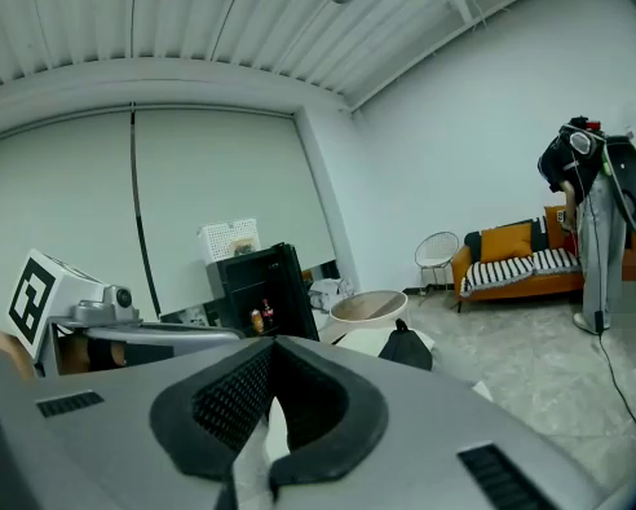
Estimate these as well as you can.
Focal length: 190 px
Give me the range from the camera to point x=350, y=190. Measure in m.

2.18

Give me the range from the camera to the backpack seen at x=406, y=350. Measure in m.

0.72

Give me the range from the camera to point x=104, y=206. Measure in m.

0.83

